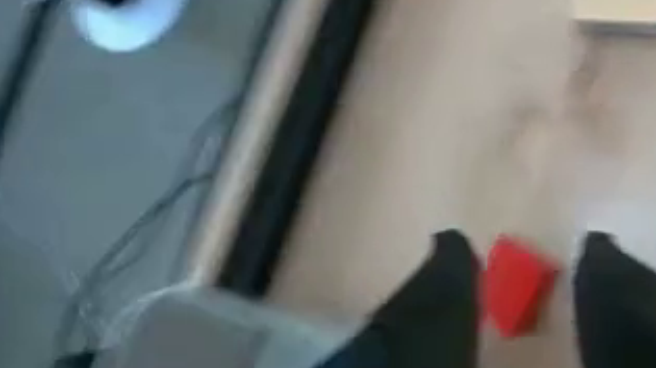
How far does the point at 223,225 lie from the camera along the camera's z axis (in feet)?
1.006

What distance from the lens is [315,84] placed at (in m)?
0.298

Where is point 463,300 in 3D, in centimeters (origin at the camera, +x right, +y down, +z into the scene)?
(1.6, 1.4, 8.0)

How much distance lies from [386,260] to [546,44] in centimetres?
11.2

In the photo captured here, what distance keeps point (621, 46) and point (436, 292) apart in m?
0.206

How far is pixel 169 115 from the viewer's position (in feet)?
4.856

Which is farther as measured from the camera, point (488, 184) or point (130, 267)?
point (130, 267)

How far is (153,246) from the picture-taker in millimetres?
1452

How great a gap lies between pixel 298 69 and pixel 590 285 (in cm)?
22.9

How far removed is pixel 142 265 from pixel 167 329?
1257mm

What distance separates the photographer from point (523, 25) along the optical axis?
26.8 cm

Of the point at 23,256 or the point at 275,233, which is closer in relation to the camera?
the point at 275,233

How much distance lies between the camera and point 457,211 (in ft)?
0.893

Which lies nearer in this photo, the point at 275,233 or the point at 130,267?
the point at 275,233

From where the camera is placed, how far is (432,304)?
78 millimetres

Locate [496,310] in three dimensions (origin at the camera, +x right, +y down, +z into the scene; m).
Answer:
(0.064, 0.049, 0.252)

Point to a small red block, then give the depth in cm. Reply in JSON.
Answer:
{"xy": [515, 287], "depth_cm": 24.9}

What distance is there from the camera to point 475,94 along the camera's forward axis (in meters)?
0.275
